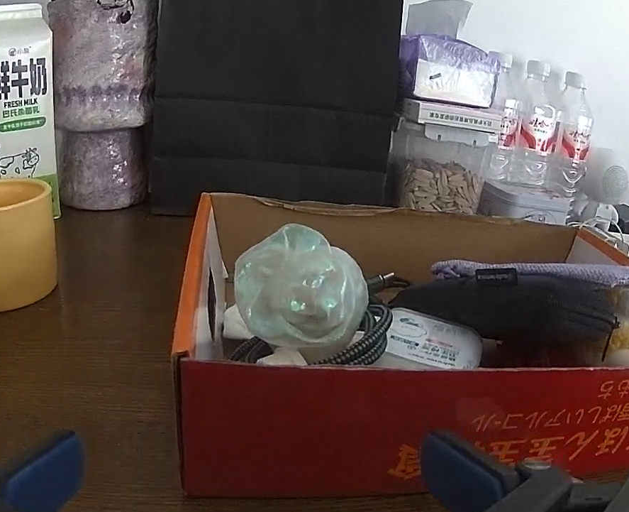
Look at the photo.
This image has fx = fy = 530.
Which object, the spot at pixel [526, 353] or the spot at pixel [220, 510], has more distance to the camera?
the spot at pixel [526, 353]

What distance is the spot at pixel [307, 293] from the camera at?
23.4 centimetres

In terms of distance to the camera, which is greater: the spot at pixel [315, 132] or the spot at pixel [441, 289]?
the spot at pixel [315, 132]

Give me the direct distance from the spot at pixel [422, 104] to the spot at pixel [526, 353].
31.3 centimetres

